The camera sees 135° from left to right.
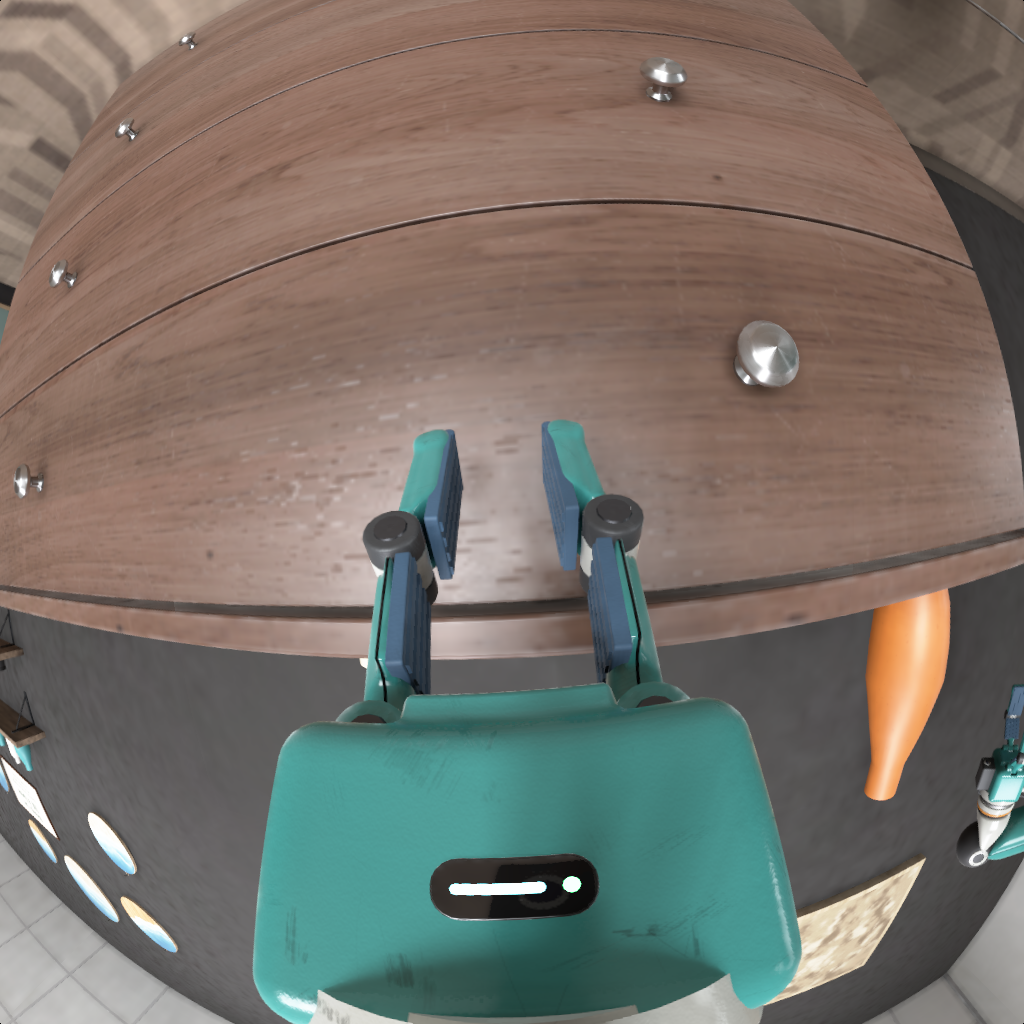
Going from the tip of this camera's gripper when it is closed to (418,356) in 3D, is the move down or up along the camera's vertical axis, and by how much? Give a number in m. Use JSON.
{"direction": "up", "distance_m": 0.072}

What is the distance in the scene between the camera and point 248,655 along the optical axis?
0.701 m

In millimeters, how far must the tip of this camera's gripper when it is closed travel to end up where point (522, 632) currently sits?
89

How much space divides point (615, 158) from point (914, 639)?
0.405 metres

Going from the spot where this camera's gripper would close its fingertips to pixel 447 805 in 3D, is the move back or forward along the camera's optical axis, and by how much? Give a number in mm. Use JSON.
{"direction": "back", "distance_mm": 92}

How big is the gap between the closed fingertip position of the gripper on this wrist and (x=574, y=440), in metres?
0.026

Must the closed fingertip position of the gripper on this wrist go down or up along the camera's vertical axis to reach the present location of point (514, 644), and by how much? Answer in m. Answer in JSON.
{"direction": "down", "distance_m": 0.071}

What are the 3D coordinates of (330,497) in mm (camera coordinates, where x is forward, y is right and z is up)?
(219, -97, 8)

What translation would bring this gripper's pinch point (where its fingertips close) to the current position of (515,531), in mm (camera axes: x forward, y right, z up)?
(73, 5, -19)

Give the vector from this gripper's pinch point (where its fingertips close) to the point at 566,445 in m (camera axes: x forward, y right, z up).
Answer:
(-0.010, 0.019, 0.010)

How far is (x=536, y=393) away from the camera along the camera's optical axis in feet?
0.686

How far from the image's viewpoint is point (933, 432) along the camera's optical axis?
185 mm

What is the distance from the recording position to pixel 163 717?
28.71 inches

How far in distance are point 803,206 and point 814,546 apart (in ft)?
0.739

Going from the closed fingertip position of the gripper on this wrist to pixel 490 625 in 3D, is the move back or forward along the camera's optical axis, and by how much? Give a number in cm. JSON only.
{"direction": "forward", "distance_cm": 6.2}

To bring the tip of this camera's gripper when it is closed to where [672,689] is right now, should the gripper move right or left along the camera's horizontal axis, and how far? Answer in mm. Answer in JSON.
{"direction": "right", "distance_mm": 31}

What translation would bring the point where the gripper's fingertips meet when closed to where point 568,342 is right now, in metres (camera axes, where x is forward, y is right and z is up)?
(0.072, 0.032, 0.076)

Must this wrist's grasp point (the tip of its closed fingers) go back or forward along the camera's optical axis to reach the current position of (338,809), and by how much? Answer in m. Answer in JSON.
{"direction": "back", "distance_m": 0.093}

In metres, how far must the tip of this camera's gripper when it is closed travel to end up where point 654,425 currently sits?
0.105

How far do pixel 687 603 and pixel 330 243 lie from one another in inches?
11.55
